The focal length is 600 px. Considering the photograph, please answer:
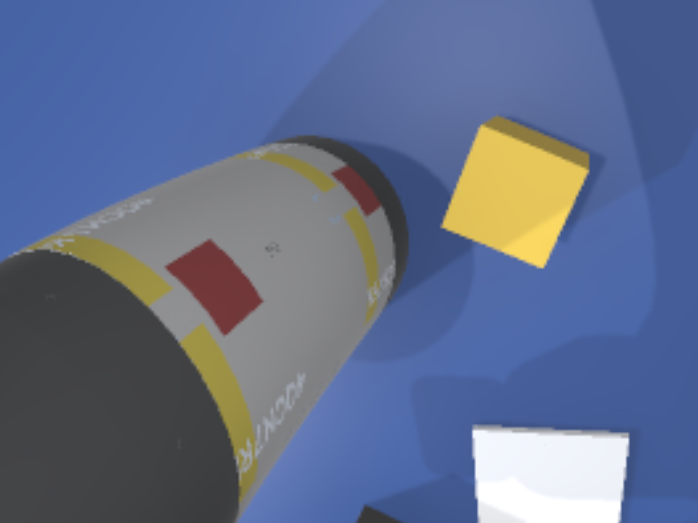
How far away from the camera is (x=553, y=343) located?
17.6cm

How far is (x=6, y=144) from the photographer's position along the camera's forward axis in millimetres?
231

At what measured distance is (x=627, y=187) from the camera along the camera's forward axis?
0.154m

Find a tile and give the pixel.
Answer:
[550,484]

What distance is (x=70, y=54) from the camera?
20.6 cm

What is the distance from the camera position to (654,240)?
0.155 metres

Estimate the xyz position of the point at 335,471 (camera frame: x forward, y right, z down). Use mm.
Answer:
(224, -7, 80)

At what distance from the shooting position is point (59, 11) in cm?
20.2

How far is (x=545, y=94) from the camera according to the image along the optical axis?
15.5 cm

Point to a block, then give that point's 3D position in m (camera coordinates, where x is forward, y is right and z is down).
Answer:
(516, 189), at (0.139, 0.039, -0.018)

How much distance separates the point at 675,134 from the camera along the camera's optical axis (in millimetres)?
144

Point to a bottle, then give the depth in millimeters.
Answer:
(78, 449), 68 millimeters
